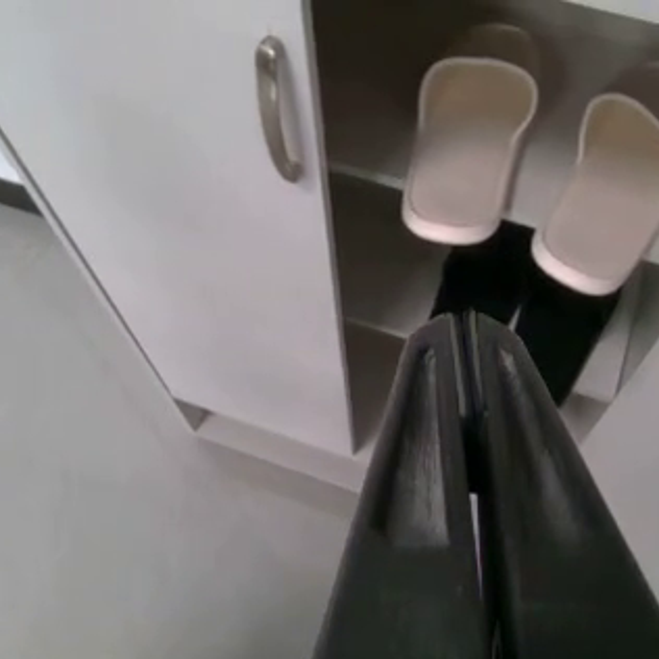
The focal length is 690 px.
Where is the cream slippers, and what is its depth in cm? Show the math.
Position in the image: (468, 142)
Opposite edges: (418, 124), (521, 141)
Size in the image = √((521 − 418)² + (141 − 124)²) = 104 px
Actual size ≈ 8.5 cm
Distance = focal length × actual size / size in the image = 690 × 8.5 / 104 = 56.4 cm
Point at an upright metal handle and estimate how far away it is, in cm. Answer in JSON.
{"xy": [272, 105], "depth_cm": 41.5}
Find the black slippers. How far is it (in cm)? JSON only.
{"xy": [570, 324], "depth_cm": 76.2}
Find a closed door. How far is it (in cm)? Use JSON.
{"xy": [107, 188], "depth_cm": 57.2}
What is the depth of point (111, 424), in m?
1.142
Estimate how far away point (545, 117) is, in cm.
59.2
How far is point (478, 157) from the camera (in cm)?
55.0
